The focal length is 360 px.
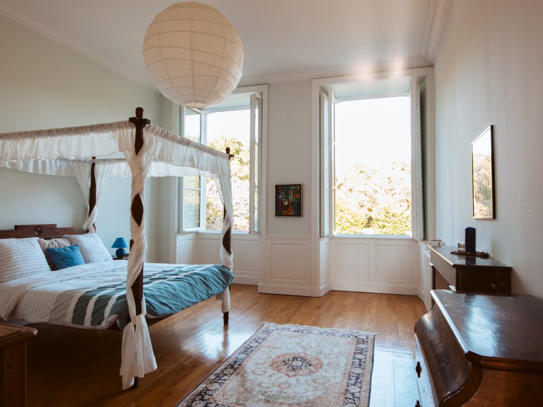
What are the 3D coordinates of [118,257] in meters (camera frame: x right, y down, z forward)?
(-2.12, 0.74, 4.98)

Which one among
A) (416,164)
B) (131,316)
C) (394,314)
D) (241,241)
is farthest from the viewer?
(241,241)

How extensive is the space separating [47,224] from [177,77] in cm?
300

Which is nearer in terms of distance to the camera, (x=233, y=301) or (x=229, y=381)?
(x=229, y=381)

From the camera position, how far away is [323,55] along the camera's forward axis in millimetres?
5017

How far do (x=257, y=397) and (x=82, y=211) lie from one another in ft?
12.0

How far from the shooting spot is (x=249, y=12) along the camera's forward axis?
157 inches

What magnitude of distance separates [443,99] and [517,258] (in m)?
2.83

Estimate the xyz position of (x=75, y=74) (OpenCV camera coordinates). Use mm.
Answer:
(-2578, -1695, 4750)

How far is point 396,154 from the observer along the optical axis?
5787mm

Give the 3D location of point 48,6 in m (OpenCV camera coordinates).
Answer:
(-2.41, -2.13, 3.91)

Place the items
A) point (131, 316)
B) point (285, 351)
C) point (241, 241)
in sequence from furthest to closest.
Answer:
point (241, 241) → point (285, 351) → point (131, 316)

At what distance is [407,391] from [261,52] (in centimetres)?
437

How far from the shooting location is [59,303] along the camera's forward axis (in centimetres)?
279

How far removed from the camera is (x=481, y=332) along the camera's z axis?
118 centimetres

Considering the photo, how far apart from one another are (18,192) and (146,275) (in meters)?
1.83

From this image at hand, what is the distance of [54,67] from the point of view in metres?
4.48

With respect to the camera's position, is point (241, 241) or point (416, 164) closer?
point (416, 164)

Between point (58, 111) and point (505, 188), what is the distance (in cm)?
485

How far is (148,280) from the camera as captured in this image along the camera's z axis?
11.2 feet

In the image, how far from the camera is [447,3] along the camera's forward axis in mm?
3569

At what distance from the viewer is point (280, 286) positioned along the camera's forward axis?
18.1ft

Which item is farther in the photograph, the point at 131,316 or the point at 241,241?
the point at 241,241
